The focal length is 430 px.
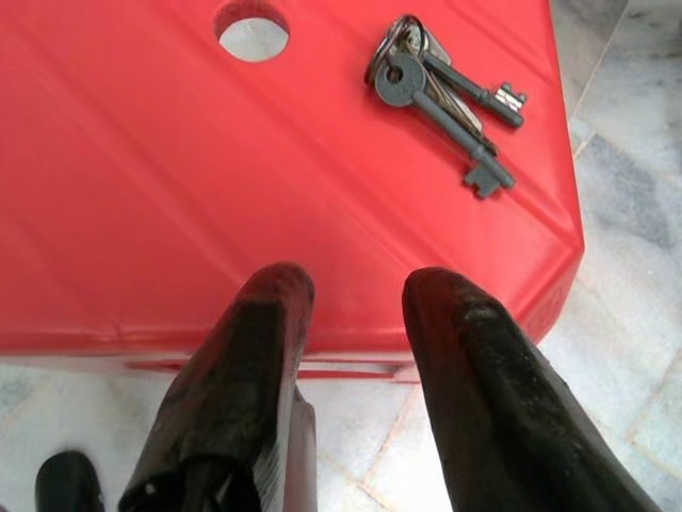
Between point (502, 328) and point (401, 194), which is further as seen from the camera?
point (401, 194)

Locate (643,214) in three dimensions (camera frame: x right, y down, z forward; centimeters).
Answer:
(45.1, -5.8, 63.6)

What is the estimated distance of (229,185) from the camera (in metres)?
0.169

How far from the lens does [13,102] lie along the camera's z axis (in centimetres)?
17.8

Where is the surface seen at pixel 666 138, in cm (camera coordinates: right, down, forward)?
(51.0, -18.1, 66.8)

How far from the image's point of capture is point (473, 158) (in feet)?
0.537

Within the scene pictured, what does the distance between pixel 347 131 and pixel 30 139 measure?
0.130 meters

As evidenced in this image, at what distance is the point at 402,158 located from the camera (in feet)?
0.566

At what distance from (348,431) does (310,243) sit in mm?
456

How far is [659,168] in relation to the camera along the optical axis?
655 mm

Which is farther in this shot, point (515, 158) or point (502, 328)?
point (515, 158)

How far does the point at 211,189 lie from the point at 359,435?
1.545 feet

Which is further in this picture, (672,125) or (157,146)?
(672,125)

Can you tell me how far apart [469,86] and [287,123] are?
0.075m

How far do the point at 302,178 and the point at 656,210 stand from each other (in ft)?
2.221

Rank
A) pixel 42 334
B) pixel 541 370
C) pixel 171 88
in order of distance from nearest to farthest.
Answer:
pixel 541 370, pixel 42 334, pixel 171 88

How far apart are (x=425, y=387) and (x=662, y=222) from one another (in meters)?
0.720

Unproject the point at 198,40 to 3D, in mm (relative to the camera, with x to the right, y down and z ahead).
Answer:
(-63, -94, 187)

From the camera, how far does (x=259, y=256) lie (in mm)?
162

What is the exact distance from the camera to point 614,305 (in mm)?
601

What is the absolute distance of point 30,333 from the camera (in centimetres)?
15.7

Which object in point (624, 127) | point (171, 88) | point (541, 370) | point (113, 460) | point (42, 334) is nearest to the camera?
point (541, 370)

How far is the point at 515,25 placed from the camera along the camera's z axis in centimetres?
19.2
